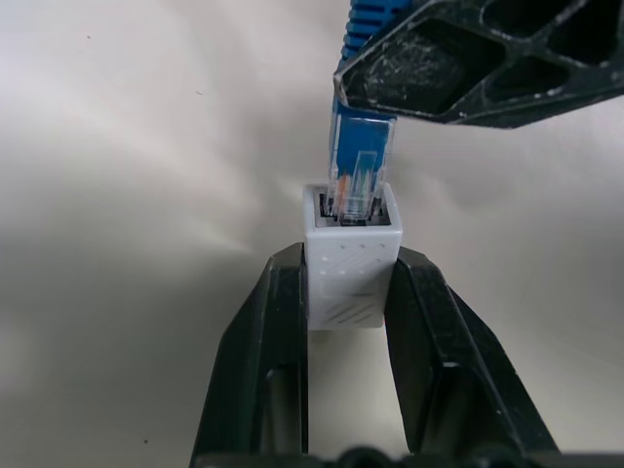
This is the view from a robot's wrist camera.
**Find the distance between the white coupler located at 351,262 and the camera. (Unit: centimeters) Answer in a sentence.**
From where the picture was taken, the white coupler located at 351,262 is about 8.3 cm away.

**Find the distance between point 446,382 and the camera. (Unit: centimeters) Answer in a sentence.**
From where the picture was taken, point 446,382 is about 6.2 cm away.

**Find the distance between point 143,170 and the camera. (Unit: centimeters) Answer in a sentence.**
From where the picture was taken, point 143,170 is about 11.6 cm away.

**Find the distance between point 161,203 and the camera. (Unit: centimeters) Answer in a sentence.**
From where the picture was taken, point 161,203 is about 11.4 cm away.

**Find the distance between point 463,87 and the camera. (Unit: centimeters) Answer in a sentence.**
From where the picture was taken, point 463,87 is about 6.3 cm away.

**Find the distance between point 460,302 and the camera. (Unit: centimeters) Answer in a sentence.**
From where the picture was taken, point 460,302 is about 7.2 cm away.

